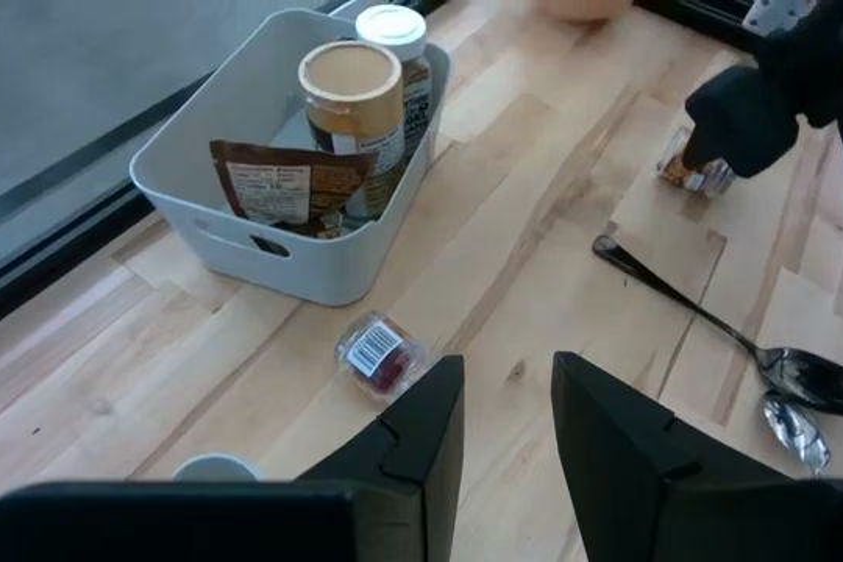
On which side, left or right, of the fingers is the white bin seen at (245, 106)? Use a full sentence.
With the gripper as reference, the white bin sits to the left.
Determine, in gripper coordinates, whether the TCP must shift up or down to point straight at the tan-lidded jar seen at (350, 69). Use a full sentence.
In the gripper frame, the vertical direction toward the tan-lidded jar seen at (350, 69) is up.
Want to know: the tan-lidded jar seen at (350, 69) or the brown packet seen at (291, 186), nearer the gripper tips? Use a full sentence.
Between the tan-lidded jar seen at (350, 69) and the brown packet seen at (291, 186), the end effector is closest to the brown packet.
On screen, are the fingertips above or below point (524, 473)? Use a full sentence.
The fingertips appear above point (524, 473) in the photo.
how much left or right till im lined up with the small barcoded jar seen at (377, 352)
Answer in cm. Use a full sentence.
Lining my fingers up with the small barcoded jar seen at (377, 352) takes a sideways move of 5.8 cm to the left.
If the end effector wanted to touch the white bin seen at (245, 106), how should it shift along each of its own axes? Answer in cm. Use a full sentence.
In the end effector's own frame, reaching the white bin seen at (245, 106) takes a move of 16.6 cm to the left, 5.3 cm up and 28.3 cm forward.
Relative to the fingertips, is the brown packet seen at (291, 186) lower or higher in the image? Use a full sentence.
The brown packet seen at (291, 186) is higher in the image.
